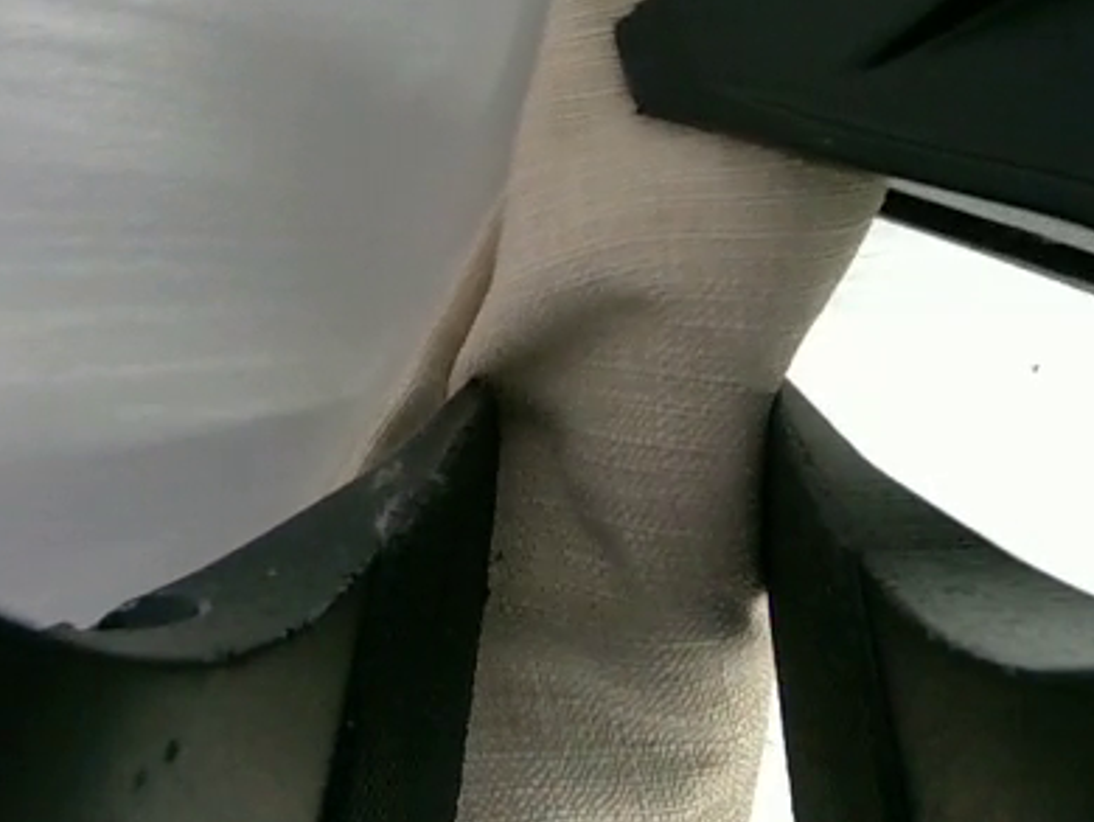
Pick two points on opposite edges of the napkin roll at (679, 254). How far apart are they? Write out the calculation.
True size ≈ 4.4 cm
Endpoints: (503, 218), (833, 286)
Size in pixels = sqrt((833 - 503)^2 + (286 - 218)^2) = 337 px
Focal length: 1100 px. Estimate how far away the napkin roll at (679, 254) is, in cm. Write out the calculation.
Distance from the camera = focal length * true size / size in pixels = 1100 * 4.4 / 337 = 14.4 cm
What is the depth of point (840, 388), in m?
0.199
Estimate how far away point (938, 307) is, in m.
0.213
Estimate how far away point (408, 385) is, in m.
0.145
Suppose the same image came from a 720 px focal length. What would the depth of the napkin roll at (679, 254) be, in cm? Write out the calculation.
Distance from the camera = focal length * true size / size in pixels = 720 * 4.4 / 337 = 9.4 cm
